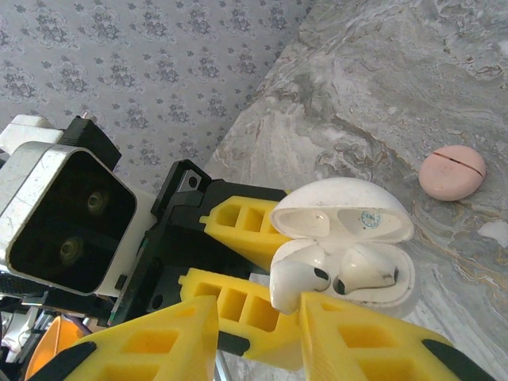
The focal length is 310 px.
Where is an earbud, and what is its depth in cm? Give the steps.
Pixel: (363, 269)
Edges: (359, 245), (367, 287)
Span in pixels = sqrt((367 - 359)^2 + (287 - 245)^2) = 43 px
Actual span: about 1.3 cm
Distance = focal length * actual span / span in pixels = 310 * 1.3 / 43 = 9.4 cm
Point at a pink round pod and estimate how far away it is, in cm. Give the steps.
Pixel: (454, 171)
Edges: (452, 146), (452, 200)
Span in pixels = 200 - 146 = 54 px
Actual span: about 4.7 cm
Distance = focal length * actual span / span in pixels = 310 * 4.7 / 54 = 27.0 cm
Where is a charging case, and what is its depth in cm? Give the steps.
Pixel: (329, 216)
Edges: (270, 214), (410, 258)
Span in pixels = sqrt((410 - 270)^2 + (258 - 214)^2) = 147 px
Actual span: about 4.6 cm
Distance = focal length * actual span / span in pixels = 310 * 4.6 / 147 = 9.7 cm
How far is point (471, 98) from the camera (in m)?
0.293
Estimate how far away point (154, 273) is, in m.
0.136
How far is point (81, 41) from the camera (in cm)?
55.3
